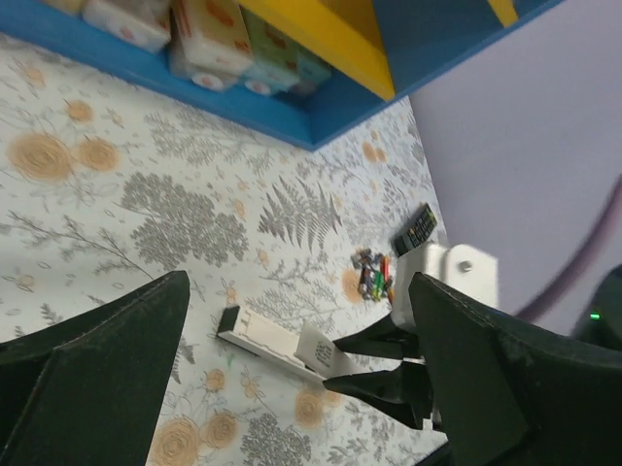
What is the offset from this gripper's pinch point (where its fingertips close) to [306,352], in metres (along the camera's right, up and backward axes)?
(0.004, -0.066, -0.125)

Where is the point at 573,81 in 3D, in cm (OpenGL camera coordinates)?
(51.1, 29.4, -71.1)

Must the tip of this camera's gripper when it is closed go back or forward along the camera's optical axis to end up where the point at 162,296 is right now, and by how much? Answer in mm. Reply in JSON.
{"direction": "back", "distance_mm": 24}

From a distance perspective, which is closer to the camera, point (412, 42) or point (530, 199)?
point (412, 42)

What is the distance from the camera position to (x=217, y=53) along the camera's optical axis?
362 mm

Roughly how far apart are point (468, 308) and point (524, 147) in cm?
79.3

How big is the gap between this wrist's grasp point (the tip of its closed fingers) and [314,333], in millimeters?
149

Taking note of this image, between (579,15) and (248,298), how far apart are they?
2.703 feet

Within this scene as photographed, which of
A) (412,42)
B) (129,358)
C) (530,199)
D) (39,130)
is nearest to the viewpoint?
(129,358)

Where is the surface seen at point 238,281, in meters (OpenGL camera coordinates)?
(-0.063, -0.044, -0.374)

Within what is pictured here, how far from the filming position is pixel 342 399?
1.404 ft

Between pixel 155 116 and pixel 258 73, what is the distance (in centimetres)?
12.4

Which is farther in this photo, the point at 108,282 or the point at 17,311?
the point at 108,282

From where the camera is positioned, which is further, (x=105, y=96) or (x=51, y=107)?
(x=105, y=96)

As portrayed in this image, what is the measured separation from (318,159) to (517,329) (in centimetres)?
46.9

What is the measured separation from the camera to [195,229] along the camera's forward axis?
35.7cm

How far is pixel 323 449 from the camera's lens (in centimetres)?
38.6

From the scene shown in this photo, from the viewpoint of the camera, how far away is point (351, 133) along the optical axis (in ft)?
2.08

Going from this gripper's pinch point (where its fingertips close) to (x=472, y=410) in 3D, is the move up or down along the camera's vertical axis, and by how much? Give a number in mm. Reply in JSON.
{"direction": "down", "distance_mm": 26}

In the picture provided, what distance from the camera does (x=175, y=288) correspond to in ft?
0.45

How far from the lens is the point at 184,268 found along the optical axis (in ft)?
1.10

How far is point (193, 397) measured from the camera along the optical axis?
30.6 centimetres

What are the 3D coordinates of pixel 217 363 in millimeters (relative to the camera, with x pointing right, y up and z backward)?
(-75, -110, -330)

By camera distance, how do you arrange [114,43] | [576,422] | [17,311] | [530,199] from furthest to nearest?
[530,199]
[114,43]
[17,311]
[576,422]

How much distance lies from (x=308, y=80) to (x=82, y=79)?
10.77 inches

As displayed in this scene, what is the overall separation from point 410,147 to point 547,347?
78.0cm

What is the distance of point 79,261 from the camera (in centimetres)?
27.6
